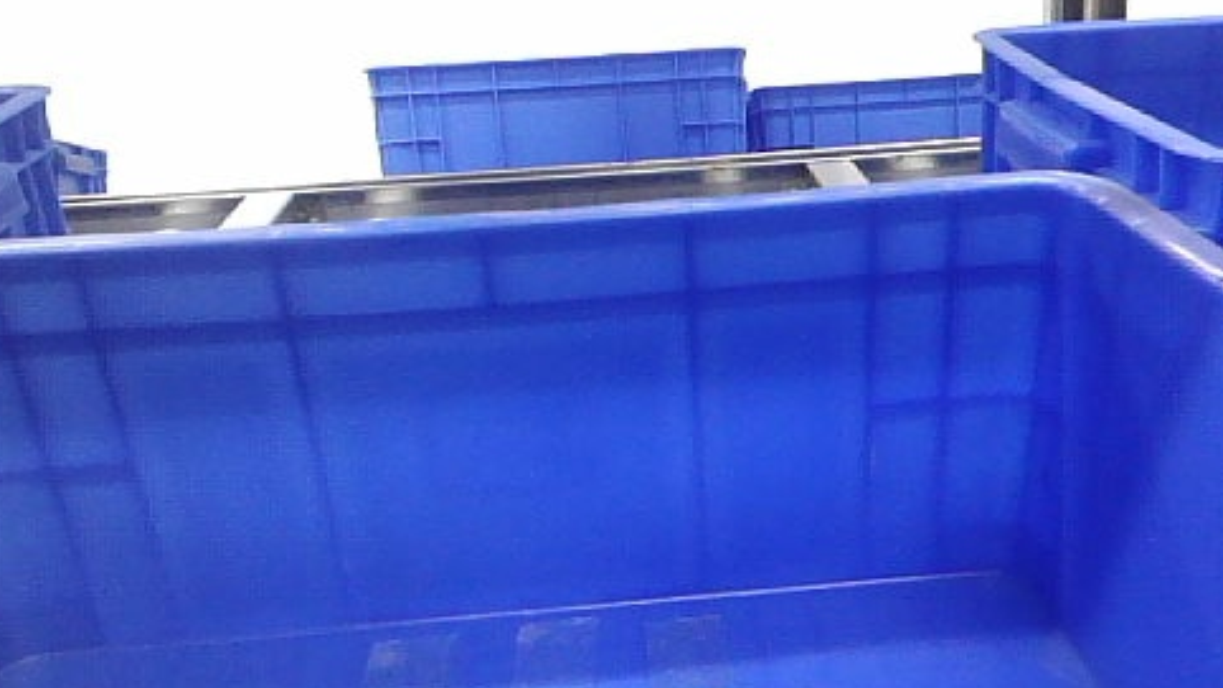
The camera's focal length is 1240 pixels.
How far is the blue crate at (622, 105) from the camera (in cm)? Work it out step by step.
Real span ≈ 36.9 cm
Edge pixels: (376, 122), (744, 101)
Apparent span = √((744 - 376)² + (122 - 101)²) = 369 px
Distance = focal length · real span / apparent span = 1240 · 36.9 / 369 = 124.0 cm
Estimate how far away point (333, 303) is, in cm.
41.3
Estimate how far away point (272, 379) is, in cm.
42.3
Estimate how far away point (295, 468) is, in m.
0.438
